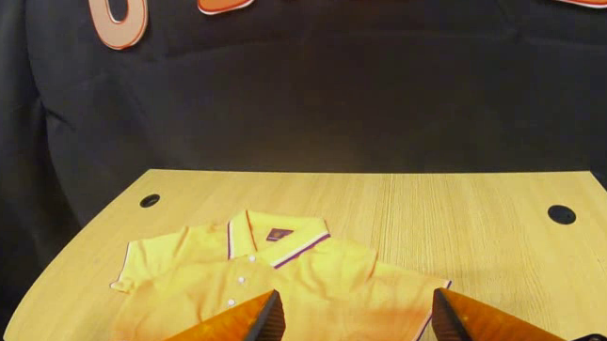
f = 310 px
Which of the surface at x=308, y=203 and the wooden table at x=500, y=233 is the camera farther from? Return JSON. Answer: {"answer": "surface at x=308, y=203"}
How far away from the viewer does the yellow polo shirt at x=311, y=302 sit? Use cm. Return JSON. Answer: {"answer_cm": 32.1}
How far does the surface at x=179, y=108 sit from the yellow polo shirt at x=311, y=302? Use cm. Return JSON. Answer: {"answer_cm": 50.7}
Does the gap between the lens and the surface at x=335, y=199 exceed 30 centimeters? Return JSON. Answer: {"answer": true}
How distant is the surface at x=573, y=69 from the wooden table at x=500, y=233? Use cm. Return JSON. Answer: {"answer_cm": 32.7}
Can you see whether the surface at x=123, y=122 or the surface at x=548, y=29 is farther from the camera? Return JSON. Answer: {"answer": "surface at x=123, y=122"}
